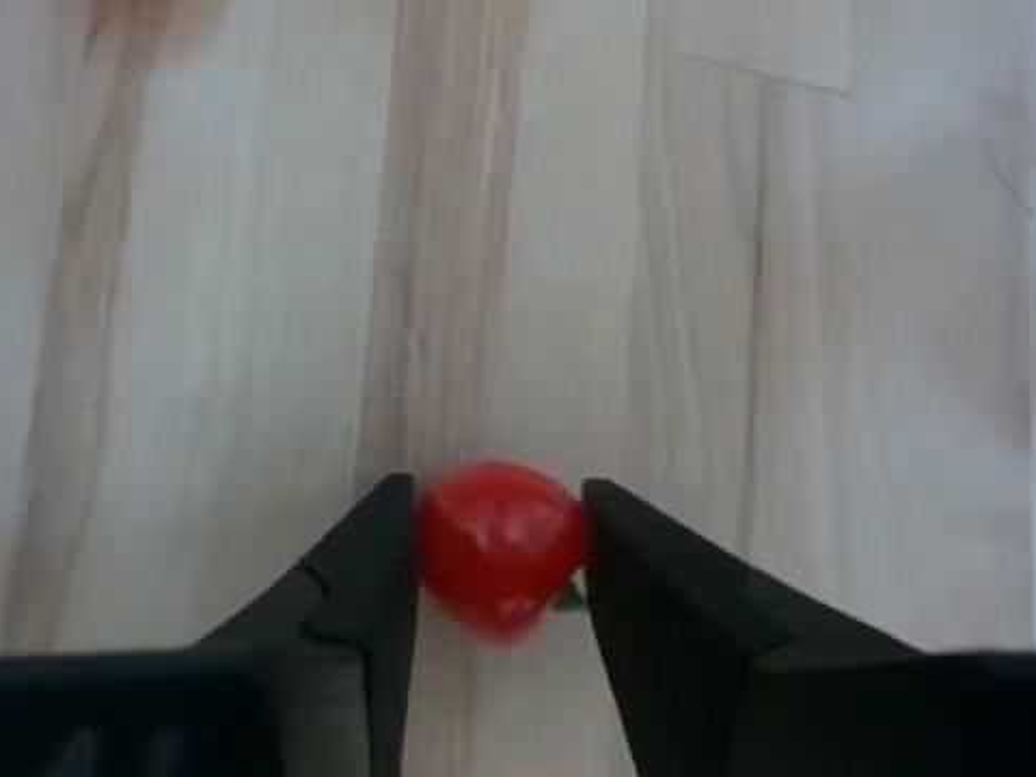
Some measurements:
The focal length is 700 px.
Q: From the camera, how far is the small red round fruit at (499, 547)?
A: Estimated at 3.7 inches.
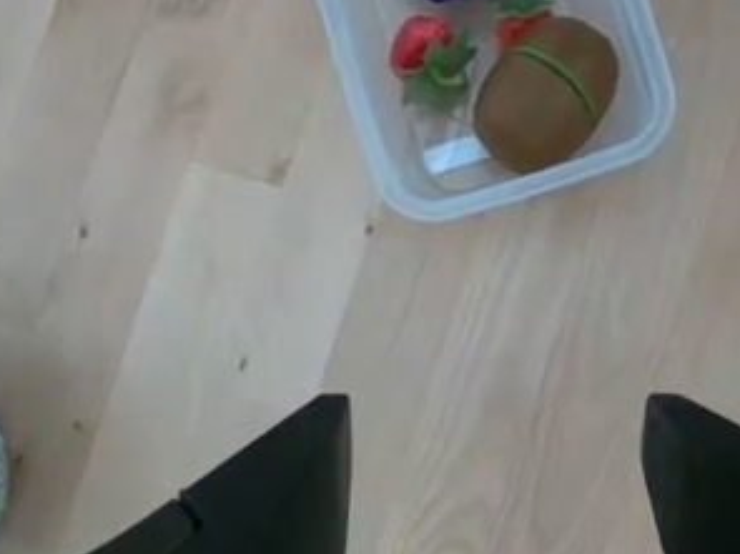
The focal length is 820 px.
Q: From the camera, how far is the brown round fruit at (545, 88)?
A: Estimated at 12.5 inches.
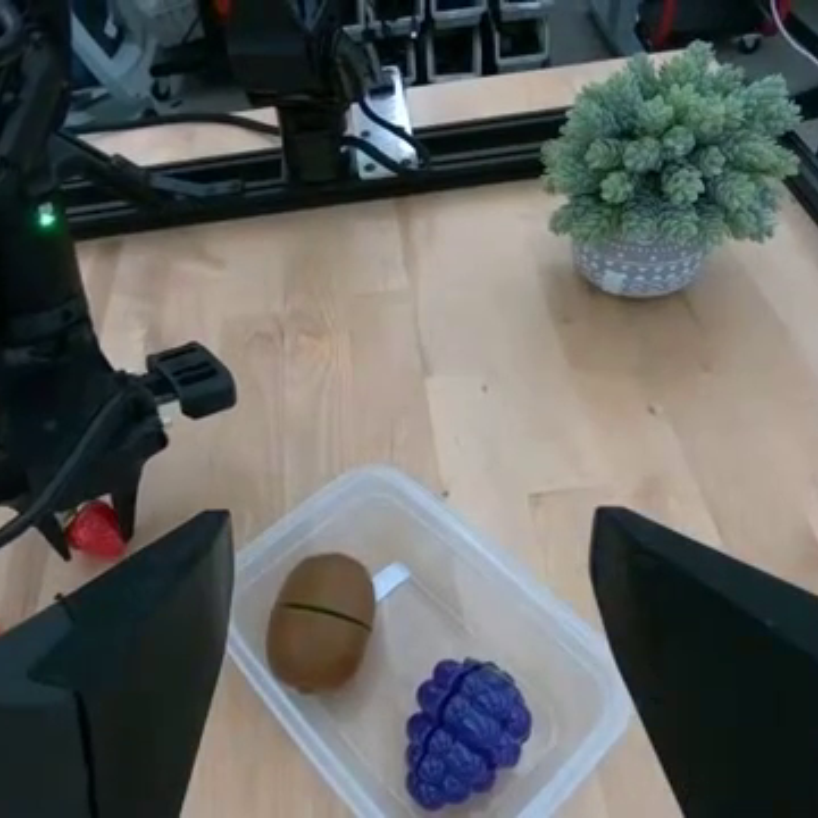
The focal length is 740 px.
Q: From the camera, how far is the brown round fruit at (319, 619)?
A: Estimated at 13.3 inches.
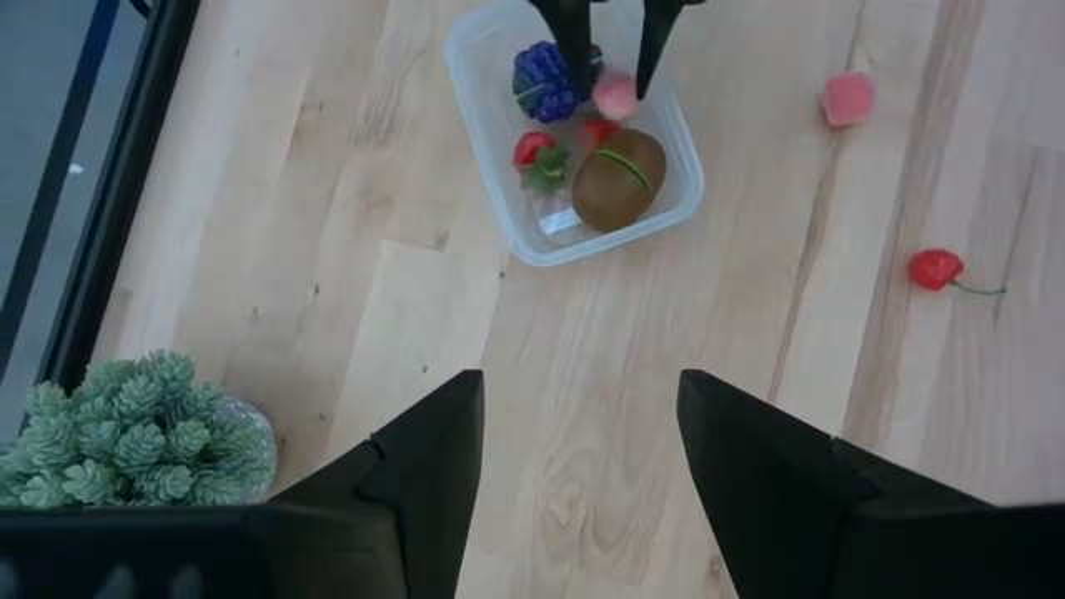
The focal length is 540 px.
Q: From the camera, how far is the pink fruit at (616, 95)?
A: Estimated at 13.5 inches.
